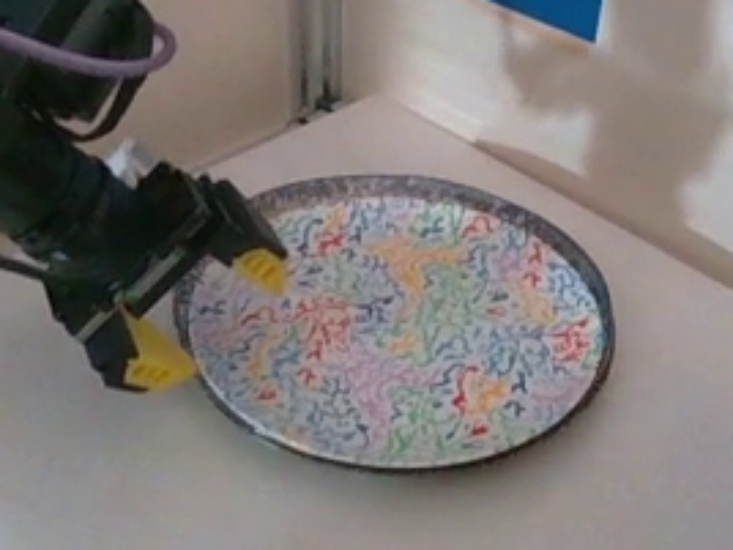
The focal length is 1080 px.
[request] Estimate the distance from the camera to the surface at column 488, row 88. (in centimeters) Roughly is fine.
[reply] 85 centimeters, roughly.
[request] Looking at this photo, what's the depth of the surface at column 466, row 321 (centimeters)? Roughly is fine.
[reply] Maybe 68 centimeters.
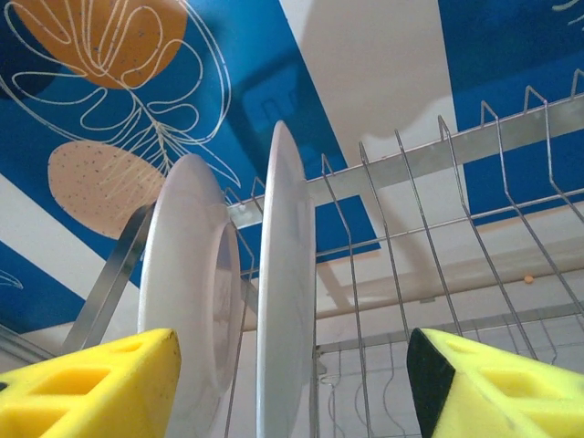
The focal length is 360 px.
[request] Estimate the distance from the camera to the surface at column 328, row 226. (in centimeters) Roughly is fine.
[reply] 49 centimeters, roughly.
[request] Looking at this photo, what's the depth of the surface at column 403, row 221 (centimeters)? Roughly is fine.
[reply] Maybe 48 centimeters.
